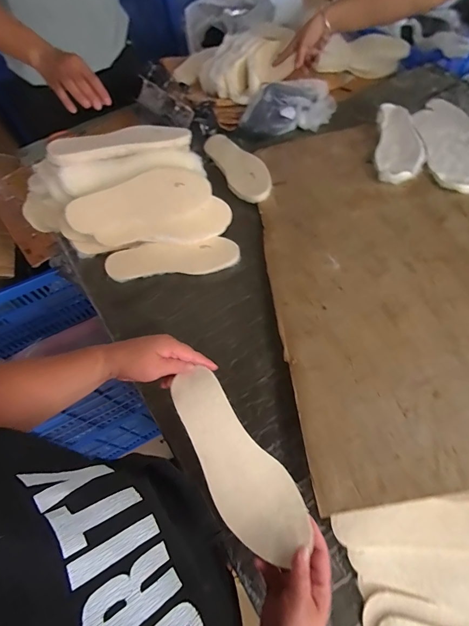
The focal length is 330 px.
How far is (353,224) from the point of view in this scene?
684mm

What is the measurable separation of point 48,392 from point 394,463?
45.7cm

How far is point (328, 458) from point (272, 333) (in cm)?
25.0

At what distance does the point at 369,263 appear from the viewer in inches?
24.58

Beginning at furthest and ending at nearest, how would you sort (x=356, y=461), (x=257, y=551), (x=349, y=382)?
(x=349, y=382) > (x=356, y=461) > (x=257, y=551)

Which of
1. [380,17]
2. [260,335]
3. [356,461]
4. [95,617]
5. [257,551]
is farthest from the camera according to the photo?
[380,17]

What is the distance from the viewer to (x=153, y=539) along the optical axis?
25.8 cm

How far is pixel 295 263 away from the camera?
66.7cm

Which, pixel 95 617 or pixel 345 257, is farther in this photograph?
pixel 345 257

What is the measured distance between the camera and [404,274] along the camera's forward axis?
0.589 meters

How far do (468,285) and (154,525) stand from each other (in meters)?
0.582

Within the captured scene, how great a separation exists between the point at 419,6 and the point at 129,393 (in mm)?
1197

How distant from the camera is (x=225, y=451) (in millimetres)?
442

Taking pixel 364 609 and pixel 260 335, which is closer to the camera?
pixel 364 609

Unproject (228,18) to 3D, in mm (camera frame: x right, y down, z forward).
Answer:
(-10, -1147, 1345)

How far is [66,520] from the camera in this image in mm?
232

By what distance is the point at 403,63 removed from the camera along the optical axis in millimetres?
1023

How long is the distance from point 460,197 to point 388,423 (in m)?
0.491

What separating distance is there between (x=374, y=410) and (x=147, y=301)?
1.573 ft

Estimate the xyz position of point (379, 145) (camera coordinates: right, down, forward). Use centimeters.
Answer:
(34.1, -38.3, 75.1)

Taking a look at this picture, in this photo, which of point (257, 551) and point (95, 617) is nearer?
point (95, 617)

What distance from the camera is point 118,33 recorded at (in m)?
1.009

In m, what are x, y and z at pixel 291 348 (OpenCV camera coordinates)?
(0.104, 0.065, 0.572)
